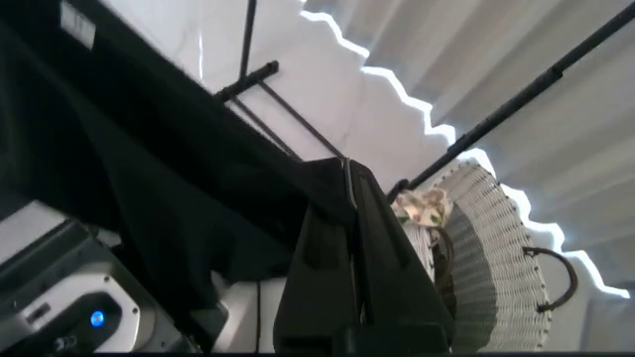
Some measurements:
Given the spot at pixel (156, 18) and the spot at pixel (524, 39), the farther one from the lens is the spot at pixel (156, 18).
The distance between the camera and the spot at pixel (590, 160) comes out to 1156 mm.
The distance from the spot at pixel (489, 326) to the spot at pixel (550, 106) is 820 mm.
